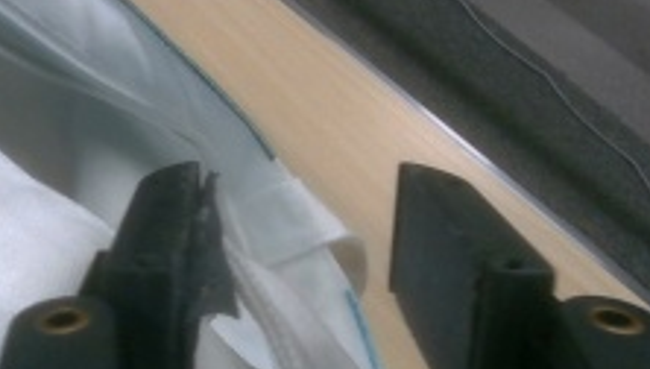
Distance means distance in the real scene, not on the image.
The straight-line distance between point [648, 221] and point [270, 127] is 1.1 meters.
Seen from the camera, of point [522, 159] and point [270, 127] the further one is point [522, 159].
The z-distance from the camera to point [428, 98] is 1.3 meters.
The estimated depth of point [648, 221] from the camera is 1.3 meters.
Point [346, 121] is at a depth of 0.4 meters.
